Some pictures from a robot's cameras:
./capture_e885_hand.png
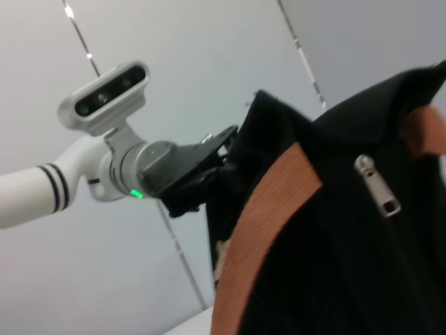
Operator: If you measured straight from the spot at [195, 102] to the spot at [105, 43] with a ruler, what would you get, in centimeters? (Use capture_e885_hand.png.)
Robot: Straight-line distance, the spot at [195, 102] to the spot at [105, 43]: 20.7 cm.
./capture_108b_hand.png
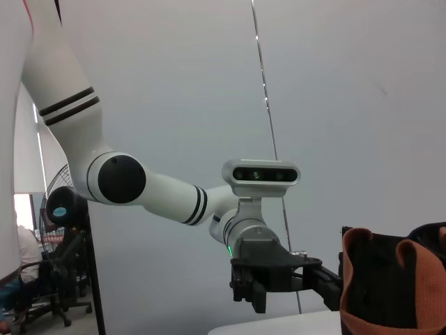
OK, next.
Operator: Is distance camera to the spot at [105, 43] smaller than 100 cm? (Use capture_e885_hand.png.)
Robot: Yep
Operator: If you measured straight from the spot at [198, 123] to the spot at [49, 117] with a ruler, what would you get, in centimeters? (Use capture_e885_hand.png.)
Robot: The estimated distance from the spot at [49, 117] to the spot at [198, 123] is 28.1 cm.
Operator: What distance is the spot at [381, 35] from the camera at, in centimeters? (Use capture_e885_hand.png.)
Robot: The depth at the spot at [381, 35] is 68.9 cm.
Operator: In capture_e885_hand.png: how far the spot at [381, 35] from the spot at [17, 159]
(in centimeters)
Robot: Taking depth into account, the spot at [381, 35] and the spot at [17, 159] are 66.3 cm apart.
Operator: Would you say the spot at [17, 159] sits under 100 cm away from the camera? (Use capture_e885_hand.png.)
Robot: Yep
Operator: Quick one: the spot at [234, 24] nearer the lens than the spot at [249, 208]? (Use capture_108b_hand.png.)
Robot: Nope
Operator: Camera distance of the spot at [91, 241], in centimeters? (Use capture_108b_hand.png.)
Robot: From the lens, the spot at [91, 241] is about 88.6 cm away.
